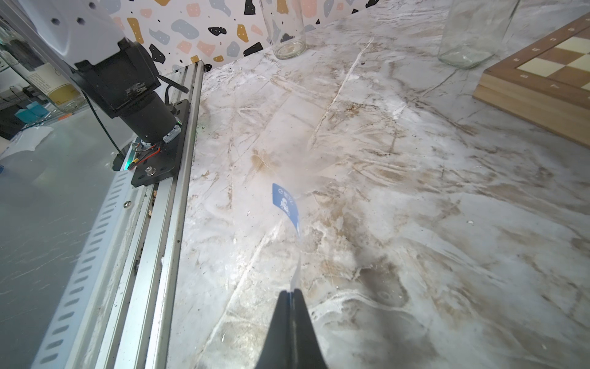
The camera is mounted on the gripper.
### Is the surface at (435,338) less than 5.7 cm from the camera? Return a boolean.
False

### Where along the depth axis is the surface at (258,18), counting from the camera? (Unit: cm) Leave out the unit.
53.8

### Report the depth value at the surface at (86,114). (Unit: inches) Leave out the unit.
21.0

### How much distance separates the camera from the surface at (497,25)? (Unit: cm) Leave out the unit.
24.1

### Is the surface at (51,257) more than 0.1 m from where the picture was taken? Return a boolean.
True

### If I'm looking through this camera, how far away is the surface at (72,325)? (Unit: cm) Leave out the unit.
19.8

